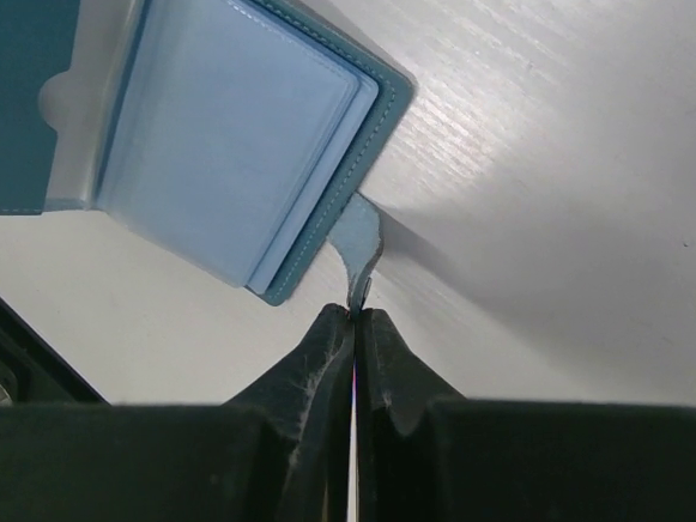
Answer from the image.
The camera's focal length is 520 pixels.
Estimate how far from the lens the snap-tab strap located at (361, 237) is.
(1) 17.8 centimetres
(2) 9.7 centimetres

1

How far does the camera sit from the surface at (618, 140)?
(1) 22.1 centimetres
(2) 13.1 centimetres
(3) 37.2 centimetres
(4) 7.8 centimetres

2

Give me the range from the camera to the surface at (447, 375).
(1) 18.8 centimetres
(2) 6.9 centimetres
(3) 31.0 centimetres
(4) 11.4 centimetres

1

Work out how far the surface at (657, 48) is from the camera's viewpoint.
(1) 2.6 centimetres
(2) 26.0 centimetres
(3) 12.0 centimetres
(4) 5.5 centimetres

3

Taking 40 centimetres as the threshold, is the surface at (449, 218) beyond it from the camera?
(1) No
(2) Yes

1

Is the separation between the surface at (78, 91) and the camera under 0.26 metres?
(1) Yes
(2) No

1

